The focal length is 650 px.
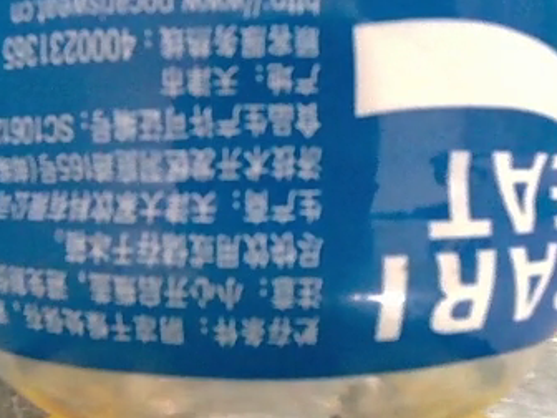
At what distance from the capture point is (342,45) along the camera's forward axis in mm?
56

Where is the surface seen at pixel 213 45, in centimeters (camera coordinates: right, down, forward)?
(-0.6, -1.4, 5.5)

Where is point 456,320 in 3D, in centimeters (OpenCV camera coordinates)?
(1.6, 1.0, 6.1)

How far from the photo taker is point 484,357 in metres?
0.06

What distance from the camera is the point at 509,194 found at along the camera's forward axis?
6.3 centimetres

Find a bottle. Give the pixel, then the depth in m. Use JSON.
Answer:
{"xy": [262, 83], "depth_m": 0.055}

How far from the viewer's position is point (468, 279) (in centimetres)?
6.1

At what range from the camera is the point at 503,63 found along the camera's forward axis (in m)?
0.06

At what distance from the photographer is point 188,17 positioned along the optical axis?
0.179ft

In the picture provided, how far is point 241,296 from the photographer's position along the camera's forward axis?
0.183 feet

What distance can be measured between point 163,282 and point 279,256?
0.034 feet

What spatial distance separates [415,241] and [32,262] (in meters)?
0.04

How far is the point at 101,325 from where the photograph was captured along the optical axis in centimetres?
5.8

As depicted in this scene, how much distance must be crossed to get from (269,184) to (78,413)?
0.100 feet

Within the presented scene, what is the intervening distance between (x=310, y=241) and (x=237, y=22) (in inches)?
0.77
